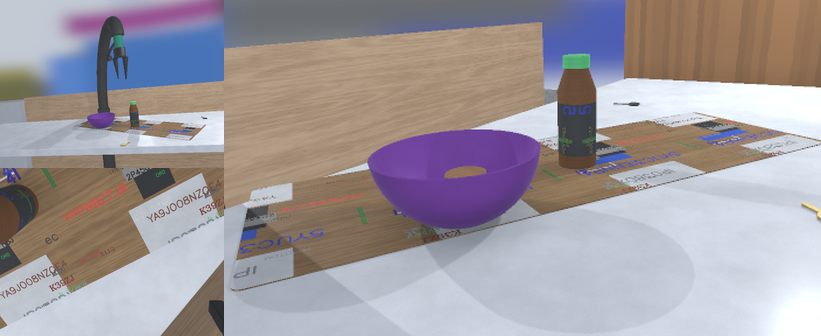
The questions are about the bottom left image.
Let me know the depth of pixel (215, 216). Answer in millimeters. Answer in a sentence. In camera coordinates, pixel (215, 216) has a depth of 343 millimetres.
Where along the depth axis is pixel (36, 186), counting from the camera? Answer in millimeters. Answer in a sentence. From the viewpoint of this photo, pixel (36, 186) is 333 millimetres away.
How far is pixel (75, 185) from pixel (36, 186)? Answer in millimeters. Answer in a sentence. Measured point to point, pixel (75, 185) and pixel (36, 186) are 42 millimetres apart.
